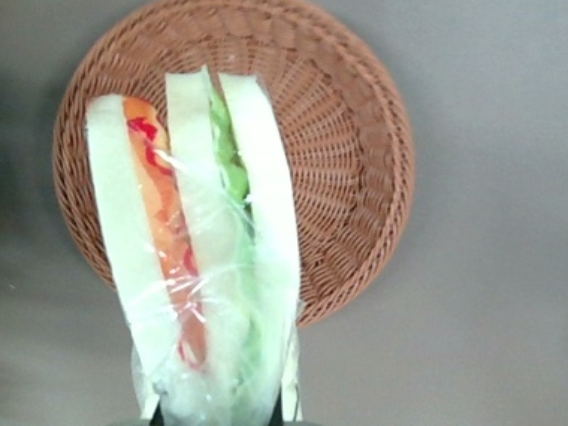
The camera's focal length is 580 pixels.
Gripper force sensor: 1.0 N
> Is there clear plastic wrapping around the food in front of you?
Yes, the food is wrapped in clear plastic.
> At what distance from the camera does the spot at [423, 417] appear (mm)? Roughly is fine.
604
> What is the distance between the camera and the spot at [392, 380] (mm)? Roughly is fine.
590
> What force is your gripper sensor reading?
My gripper force sensor reads 1.0 N.
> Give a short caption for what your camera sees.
Wrapped sandwich over a woven basket
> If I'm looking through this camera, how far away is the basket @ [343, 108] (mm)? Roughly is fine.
488
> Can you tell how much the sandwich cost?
No, I can't tell its price from this photo.
